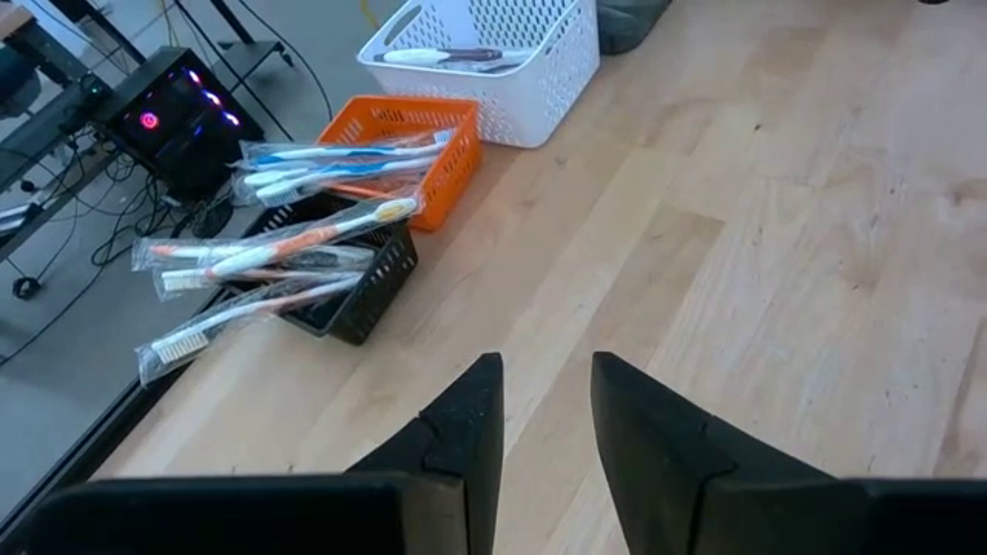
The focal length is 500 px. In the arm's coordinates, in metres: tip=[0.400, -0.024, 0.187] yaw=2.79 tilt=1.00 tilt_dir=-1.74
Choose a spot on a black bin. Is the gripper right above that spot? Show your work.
Black bin: at (358, 293)
Where the gripper would land: (616, 527)
Error right in the image ≈ -0.158 m
Error up in the image ≈ 0.154 m
Image right, in the arm's axes = (cos(yaw), sin(yaw)) = (cos(2.79), sin(2.79)) = (-0.939, 0.344)
Image up, in the arm's axes = (-sin(yaw), cos(yaw)) = (-0.344, -0.939)
Move = error right × image right + error up × image up = -0.158 × (-0.939, 0.344) + 0.154 × (-0.344, -0.939) = (0.095, -0.199) m
Target = tip + move = (0.400, -0.024) + (0.095, -0.199) = (0.495, -0.223) m
Distance to move = √(0.095² + (-0.199)²) = 0.221 m
Lined up (within 0.02 m)? 0.221 ≥ 0.02, so no
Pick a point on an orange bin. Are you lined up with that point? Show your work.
Orange bin: at (424, 124)
Where the gripper would land: (616, 527)
Error right in the image ≈ -0.128 m
Error up in the image ≈ 0.345 m
Image right, in the arm's axes = (cos(yaw), sin(yaw)) = (cos(2.79), sin(2.79)) = (-0.939, 0.344)
Image up, in the arm's axes = (-sin(yaw), cos(yaw)) = (-0.344, -0.939)
Move = error right × image right + error up × image up = -0.128 × (-0.939, 0.344) + 0.345 × (-0.344, -0.939) = (0.002, -0.368) m
Target = tip + move = (0.400, -0.024) + (0.002, -0.368) = (0.402, -0.392) m
Distance to move = √(0.002² + (-0.368)²) = 0.368 m
Lined up (within 0.02 m)? 0.368 ≥ 0.02, so no
